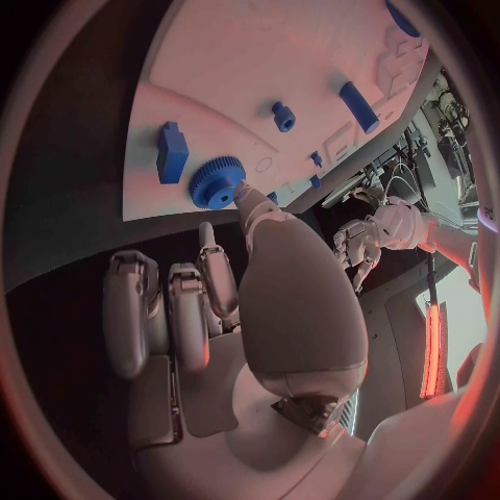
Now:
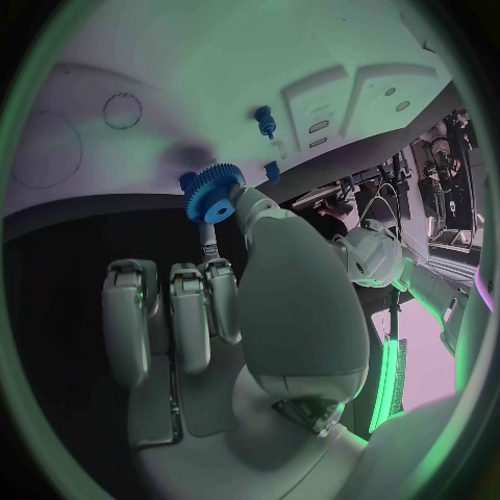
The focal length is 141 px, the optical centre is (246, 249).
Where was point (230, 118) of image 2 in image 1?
[300, 159]
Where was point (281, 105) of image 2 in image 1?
[323, 147]
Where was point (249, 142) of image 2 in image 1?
[305, 167]
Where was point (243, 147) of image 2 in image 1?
[302, 171]
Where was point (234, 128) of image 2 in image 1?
[301, 163]
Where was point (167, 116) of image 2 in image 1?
[277, 163]
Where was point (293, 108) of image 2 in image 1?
[329, 147]
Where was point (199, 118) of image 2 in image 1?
[288, 162]
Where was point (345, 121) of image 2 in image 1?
[355, 138]
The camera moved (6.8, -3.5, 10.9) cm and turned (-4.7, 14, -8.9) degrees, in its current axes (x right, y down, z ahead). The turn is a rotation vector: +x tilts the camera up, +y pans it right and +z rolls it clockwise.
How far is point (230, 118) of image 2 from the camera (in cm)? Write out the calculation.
In image 1: (300, 159)
Lens distortion: too large to triangulate
Depth ≈ 9.5 cm
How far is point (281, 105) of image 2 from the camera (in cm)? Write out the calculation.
In image 1: (323, 147)
Lens distortion: too large to triangulate
Depth ≈ 9.3 cm
